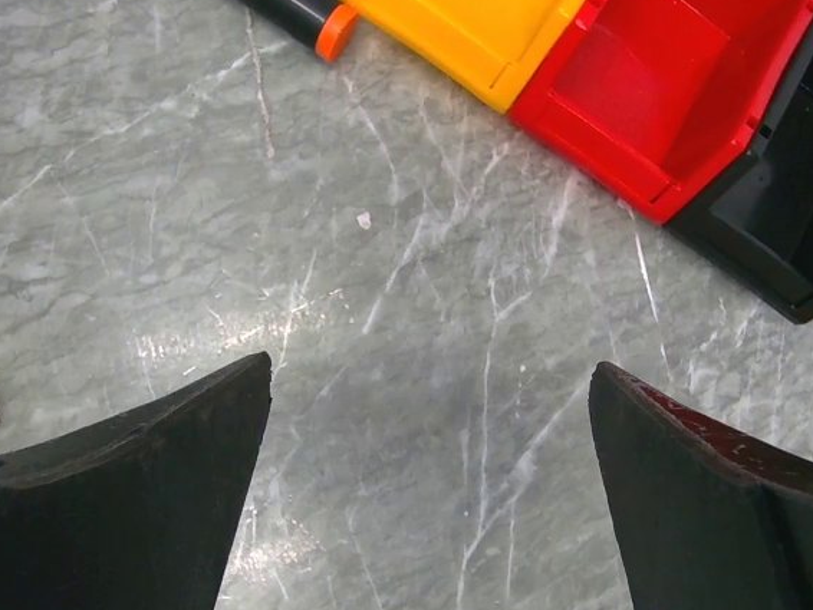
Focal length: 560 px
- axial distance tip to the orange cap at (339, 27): 24.1 cm
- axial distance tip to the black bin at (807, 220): 22.6 cm
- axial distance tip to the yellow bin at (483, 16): 30.0 cm
